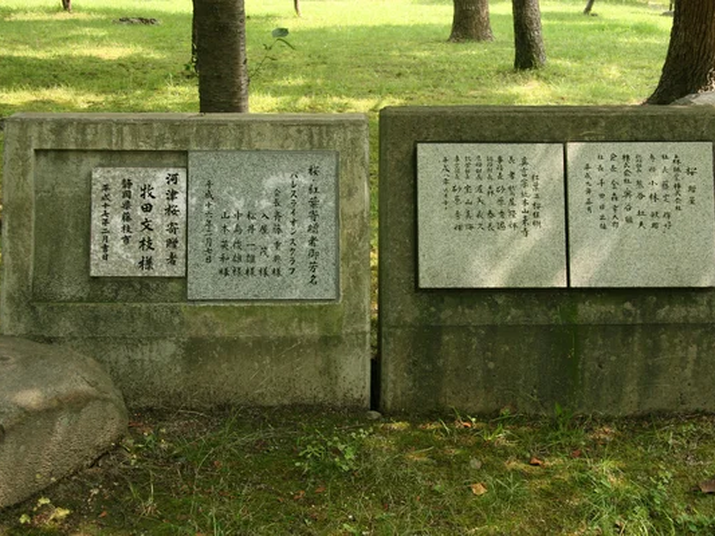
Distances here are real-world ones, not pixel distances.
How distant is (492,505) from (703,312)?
1.71 meters

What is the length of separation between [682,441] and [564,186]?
149cm

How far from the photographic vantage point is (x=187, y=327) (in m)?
4.94

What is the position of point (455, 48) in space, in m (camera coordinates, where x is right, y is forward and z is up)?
(1.95, 18.34, 4.38)

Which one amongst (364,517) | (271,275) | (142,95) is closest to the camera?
(364,517)

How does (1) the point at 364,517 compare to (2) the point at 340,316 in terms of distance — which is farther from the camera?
(2) the point at 340,316

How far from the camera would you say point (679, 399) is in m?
5.09

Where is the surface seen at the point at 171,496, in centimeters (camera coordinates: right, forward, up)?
(-86, 428, -106)

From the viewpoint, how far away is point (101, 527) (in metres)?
4.04

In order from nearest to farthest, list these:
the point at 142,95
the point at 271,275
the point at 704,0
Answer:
the point at 271,275 < the point at 704,0 < the point at 142,95

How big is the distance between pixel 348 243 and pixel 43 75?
34.1ft

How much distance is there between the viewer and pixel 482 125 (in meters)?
5.02

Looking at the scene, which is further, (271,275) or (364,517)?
(271,275)

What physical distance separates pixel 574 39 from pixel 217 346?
17.1m

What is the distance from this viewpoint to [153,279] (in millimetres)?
4962

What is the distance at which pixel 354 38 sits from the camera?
19723 millimetres

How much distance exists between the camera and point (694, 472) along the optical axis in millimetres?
4537

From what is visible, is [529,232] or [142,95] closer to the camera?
[529,232]

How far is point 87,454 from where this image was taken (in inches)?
172

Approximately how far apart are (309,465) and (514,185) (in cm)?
186

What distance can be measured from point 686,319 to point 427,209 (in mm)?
1540

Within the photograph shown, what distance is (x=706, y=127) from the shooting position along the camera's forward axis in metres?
5.06

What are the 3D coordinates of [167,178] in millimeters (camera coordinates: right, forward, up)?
(-1024, 4973, 480)
